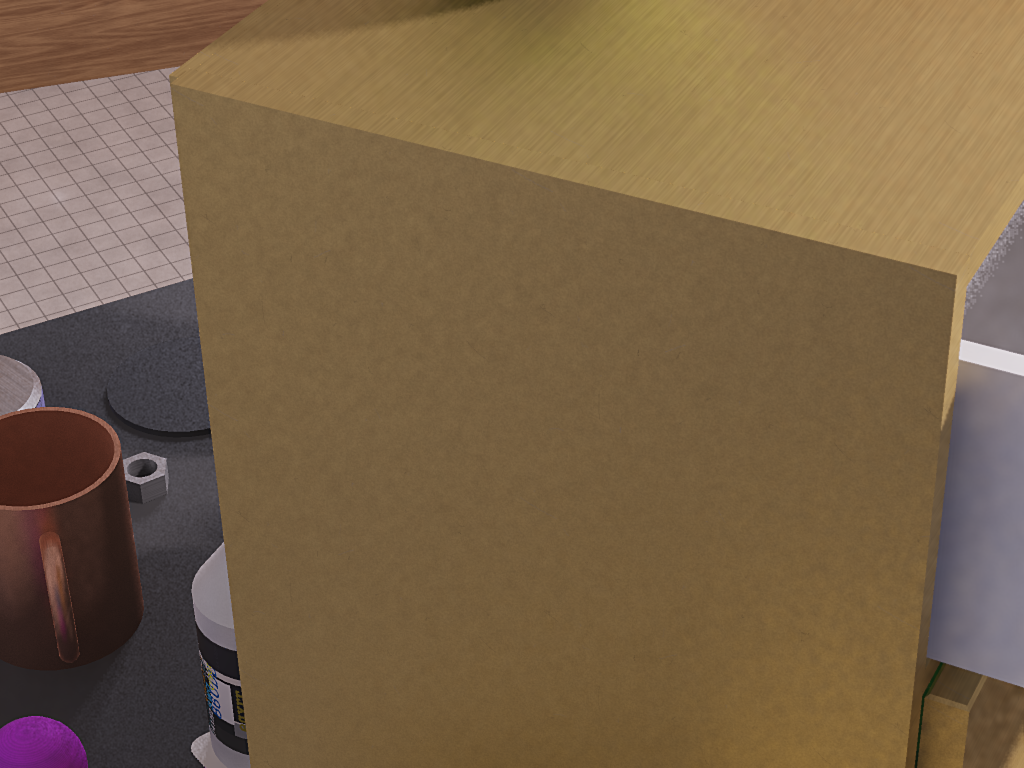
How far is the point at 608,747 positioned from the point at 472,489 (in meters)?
0.087

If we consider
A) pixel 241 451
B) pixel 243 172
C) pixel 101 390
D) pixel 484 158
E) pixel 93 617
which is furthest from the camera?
pixel 101 390

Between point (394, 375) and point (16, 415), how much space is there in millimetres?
606

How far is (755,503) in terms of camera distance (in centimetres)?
58.2

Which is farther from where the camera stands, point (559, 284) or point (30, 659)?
point (30, 659)

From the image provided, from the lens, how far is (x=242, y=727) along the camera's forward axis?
1.093m

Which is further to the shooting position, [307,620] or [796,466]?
[307,620]

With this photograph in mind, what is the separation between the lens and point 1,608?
1160 millimetres

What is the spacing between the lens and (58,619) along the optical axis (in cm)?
111.3

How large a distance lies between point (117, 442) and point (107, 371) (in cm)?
23.7

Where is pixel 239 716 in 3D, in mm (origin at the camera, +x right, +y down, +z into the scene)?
(-126, 154, 1090)

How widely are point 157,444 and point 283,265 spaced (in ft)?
2.403

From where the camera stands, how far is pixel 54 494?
1215mm

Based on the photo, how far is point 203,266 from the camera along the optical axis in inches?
24.76

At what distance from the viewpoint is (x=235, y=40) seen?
61.9 centimetres

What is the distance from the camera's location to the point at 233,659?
1.069m

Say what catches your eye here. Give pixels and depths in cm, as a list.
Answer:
- mug (64, 543): 113.5 cm

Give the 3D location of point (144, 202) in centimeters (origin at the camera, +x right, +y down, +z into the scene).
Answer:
(-50.9, -25.2, 325.3)
